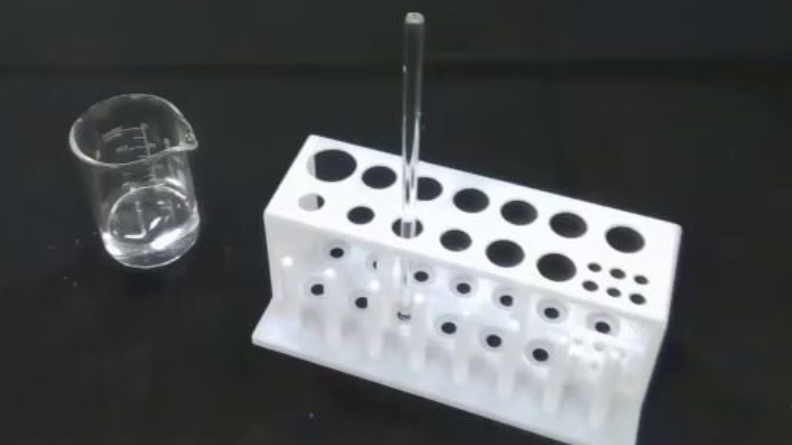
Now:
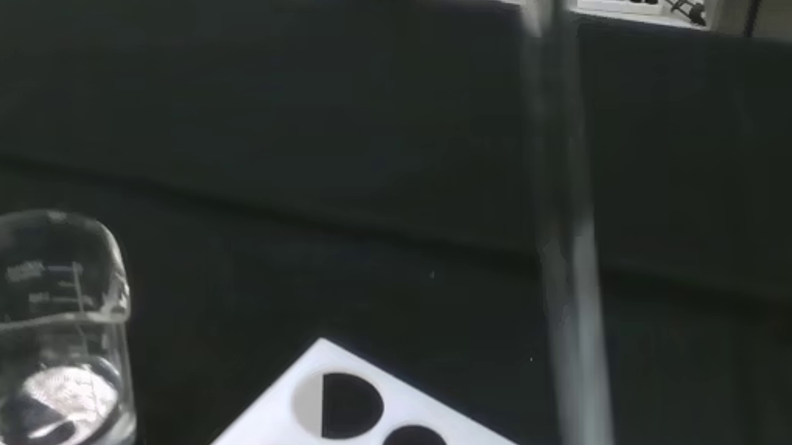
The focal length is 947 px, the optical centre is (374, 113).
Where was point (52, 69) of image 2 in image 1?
out of view
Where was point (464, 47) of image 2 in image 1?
out of view
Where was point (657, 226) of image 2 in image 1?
[484, 28]
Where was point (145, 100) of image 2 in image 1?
[101, 5]
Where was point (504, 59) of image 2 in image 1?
out of view
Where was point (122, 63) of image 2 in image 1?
out of view
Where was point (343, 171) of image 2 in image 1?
[267, 32]
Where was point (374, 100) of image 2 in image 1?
out of view
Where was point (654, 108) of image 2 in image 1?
out of view
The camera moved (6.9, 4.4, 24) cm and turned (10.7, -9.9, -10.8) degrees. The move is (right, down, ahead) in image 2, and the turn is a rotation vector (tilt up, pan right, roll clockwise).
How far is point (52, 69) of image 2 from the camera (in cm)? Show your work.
In image 1: out of view, so can't triangulate
Estimated depth ≈ 67.6 cm
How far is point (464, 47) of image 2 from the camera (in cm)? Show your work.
In image 1: out of view, so can't triangulate
Estimated depth ≈ 73.4 cm
